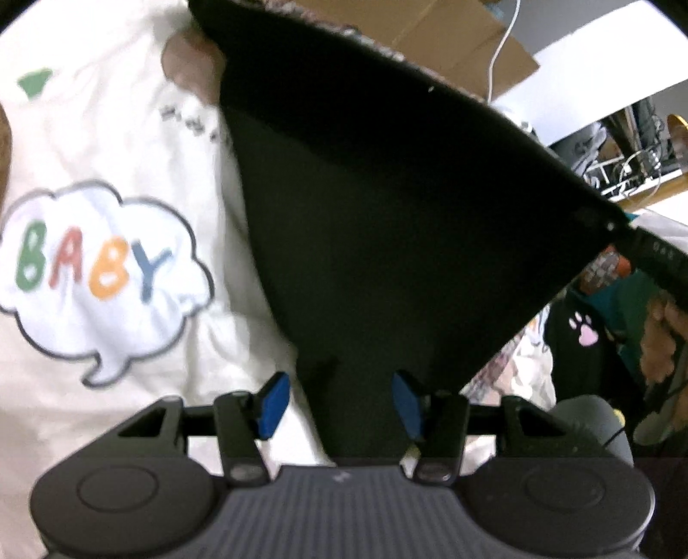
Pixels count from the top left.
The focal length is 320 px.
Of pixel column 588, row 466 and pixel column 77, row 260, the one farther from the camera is pixel column 77, row 260.
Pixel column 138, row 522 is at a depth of 38 millimeters.
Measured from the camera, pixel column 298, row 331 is 229 millimeters away.
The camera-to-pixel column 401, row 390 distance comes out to 126 millimeters.
